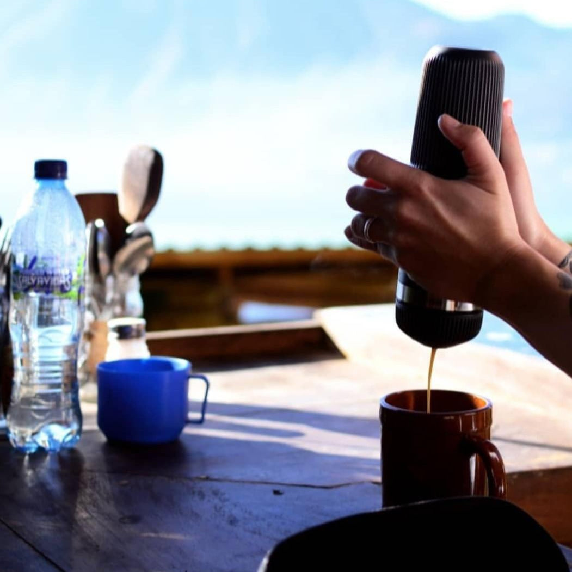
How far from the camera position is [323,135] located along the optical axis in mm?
16312

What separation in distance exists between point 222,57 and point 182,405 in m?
13.3

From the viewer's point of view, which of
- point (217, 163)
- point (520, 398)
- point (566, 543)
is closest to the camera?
point (566, 543)

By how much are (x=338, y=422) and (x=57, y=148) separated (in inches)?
53.1

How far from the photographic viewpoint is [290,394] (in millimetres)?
1302

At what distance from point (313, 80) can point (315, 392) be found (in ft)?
47.9

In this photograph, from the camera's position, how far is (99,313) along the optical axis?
52.1 inches

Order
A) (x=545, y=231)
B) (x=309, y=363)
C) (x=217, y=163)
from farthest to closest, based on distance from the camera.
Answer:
(x=217, y=163), (x=309, y=363), (x=545, y=231)

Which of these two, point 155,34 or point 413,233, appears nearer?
point 413,233

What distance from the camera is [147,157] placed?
1.29 m

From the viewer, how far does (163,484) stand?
0.84m

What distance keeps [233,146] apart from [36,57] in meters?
3.89

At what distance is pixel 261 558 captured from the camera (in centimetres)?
63

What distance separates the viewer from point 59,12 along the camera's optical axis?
14.1 m

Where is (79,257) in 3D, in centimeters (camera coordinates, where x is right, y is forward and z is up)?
(-27, 104, 4)

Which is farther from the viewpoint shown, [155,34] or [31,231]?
[155,34]

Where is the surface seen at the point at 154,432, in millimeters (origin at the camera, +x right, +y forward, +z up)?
(-162, 994, -181)

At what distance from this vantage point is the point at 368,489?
827 mm

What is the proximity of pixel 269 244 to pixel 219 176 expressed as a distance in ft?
27.4

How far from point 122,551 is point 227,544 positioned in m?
0.09

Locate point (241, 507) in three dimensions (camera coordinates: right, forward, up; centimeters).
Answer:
(-4, 77, -21)

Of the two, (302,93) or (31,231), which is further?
(302,93)

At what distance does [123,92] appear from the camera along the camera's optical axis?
18.4 metres
